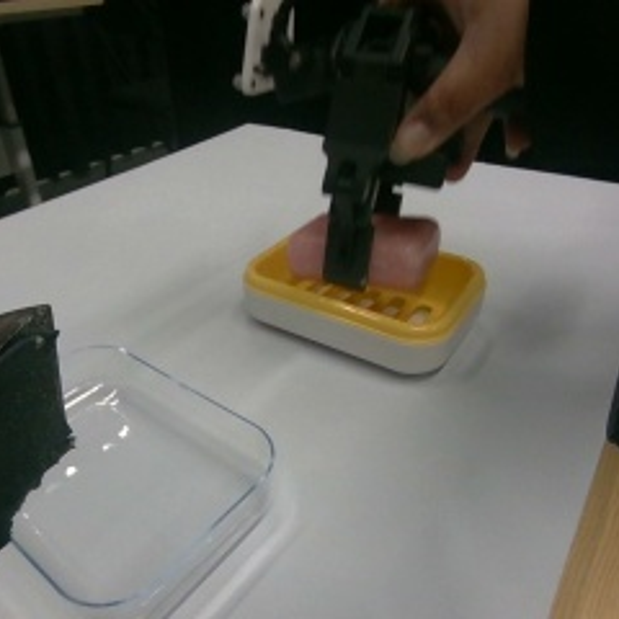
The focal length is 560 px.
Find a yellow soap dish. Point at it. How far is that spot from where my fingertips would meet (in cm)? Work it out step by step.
Where the fingertips would meet: pixel (331, 347), depth ≈ 11.4 cm
Yellow soap dish: pixel (395, 328), depth ≈ 28.8 cm
Ahead = object depth - fingertip depth = 28.8 - 11.4 = 17.4 cm
Right of the fingertips ≈ 4.8 cm
Down from the fingertips ≈ 0.2 cm
Distance = √(ahead² + right² + down²) = √(17.4² + 4.8² + 0.2²) = 18.1 cm
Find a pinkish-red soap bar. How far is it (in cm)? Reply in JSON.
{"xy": [406, 235], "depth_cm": 30.2}
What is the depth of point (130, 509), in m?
0.24
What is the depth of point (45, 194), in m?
2.29
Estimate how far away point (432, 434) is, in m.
0.27
